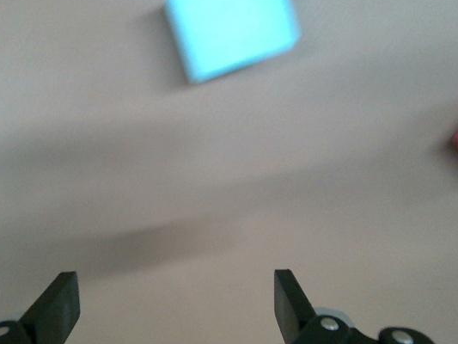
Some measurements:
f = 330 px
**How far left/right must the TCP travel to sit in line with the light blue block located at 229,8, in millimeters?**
28 mm to the right, approximately.

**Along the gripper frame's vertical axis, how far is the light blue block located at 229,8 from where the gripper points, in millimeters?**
Move 139 mm up.

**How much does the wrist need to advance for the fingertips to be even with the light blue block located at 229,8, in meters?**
Something like 0.042 m.

